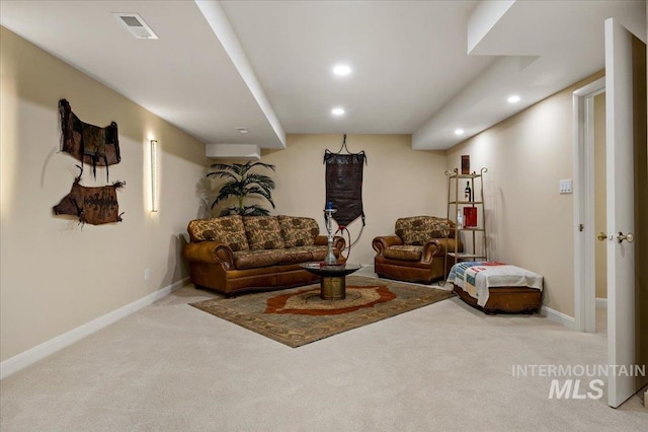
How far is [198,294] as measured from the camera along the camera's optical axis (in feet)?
16.2

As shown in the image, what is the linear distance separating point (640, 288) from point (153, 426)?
2693 millimetres

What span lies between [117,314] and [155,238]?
1.14m

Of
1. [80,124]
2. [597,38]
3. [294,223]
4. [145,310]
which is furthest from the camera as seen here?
[294,223]

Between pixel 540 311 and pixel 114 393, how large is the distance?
378cm

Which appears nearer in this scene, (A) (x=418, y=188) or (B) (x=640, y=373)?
(B) (x=640, y=373)

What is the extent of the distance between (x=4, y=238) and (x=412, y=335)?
3013mm

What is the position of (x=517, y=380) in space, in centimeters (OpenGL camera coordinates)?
(116, -99, -229)

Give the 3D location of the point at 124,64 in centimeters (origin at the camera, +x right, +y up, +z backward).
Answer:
(-161, 122, -307)

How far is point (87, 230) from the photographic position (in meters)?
3.32

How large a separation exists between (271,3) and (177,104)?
2018 mm

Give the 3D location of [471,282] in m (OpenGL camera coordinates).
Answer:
(1.57, -0.71, -4.07)

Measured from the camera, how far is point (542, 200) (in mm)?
3953

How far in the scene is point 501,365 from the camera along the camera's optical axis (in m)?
2.52

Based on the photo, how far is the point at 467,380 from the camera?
2.29 meters

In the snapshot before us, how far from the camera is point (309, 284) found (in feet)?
17.9

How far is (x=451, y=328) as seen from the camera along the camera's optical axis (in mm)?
3387

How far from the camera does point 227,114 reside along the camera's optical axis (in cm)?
464

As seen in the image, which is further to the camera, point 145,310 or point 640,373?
point 145,310

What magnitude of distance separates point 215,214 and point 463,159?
426 centimetres

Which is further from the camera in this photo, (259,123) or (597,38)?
(259,123)

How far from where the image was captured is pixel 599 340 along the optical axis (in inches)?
120

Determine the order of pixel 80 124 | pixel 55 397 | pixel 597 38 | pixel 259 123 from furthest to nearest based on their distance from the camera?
pixel 259 123, pixel 80 124, pixel 597 38, pixel 55 397
